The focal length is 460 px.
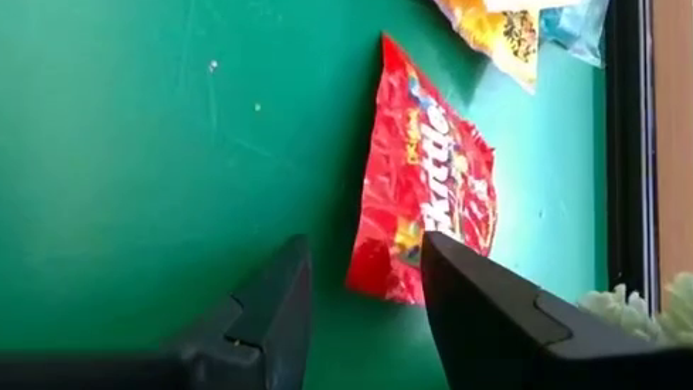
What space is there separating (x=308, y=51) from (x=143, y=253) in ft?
0.224

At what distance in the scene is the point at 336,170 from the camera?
13.2 centimetres

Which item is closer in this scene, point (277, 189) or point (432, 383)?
point (277, 189)

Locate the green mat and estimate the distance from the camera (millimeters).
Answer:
[77, 112], 84 millimeters

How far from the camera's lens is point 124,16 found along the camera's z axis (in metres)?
0.090

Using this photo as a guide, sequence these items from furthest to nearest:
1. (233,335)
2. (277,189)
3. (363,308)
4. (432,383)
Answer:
(432,383) > (363,308) > (277,189) > (233,335)

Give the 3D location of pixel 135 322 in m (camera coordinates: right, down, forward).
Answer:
(-0.043, 0.026, 0.092)

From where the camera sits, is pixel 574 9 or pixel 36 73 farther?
pixel 574 9

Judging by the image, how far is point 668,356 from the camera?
44mm

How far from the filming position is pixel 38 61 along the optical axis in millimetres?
79

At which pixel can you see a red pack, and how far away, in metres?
(423, 190), 0.137 metres

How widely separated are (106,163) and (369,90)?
0.081 meters

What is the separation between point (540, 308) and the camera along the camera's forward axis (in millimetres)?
71

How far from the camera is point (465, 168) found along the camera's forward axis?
156mm

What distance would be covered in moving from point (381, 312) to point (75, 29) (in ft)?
0.364

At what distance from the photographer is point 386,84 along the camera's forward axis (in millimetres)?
136

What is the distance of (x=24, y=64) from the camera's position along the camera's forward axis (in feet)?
0.254

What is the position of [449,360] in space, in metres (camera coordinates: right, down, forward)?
(0.020, 0.032, 0.091)
